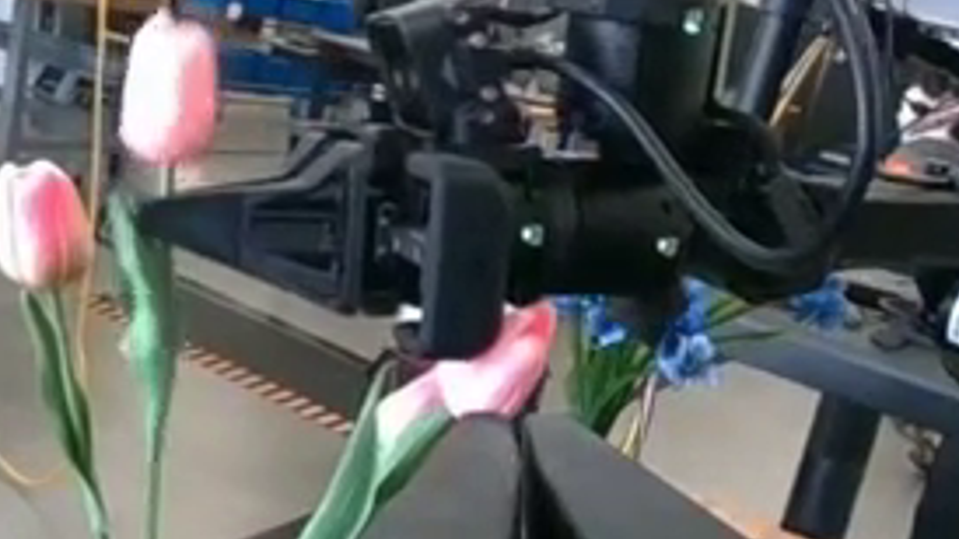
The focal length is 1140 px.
* **the pink tulip located at (173, 82) physical width:** 3.0 cm
* **est. length of the pink tulip located at (173, 82):** 4.7 cm
